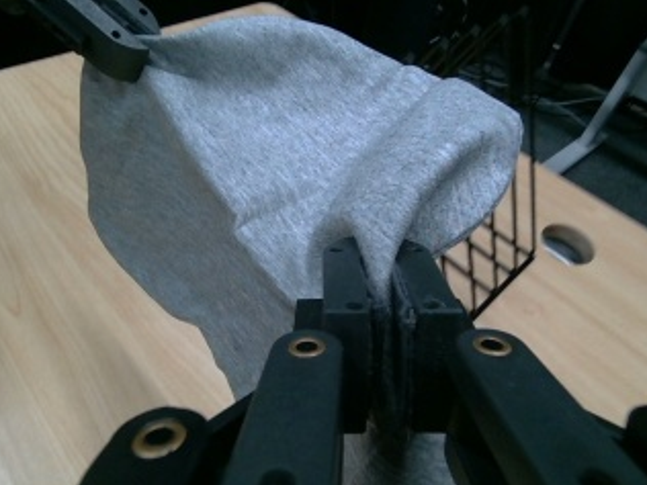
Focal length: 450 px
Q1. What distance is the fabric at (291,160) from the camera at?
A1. 6.7 in or so.

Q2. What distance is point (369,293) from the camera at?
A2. 3.7 in or so.

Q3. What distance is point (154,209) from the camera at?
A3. 7.7 in or so.

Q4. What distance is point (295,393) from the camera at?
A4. 2.4 in or so.

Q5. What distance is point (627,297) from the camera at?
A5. 14.8 in or so.

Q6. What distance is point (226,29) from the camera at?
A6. 7.0 in or so.

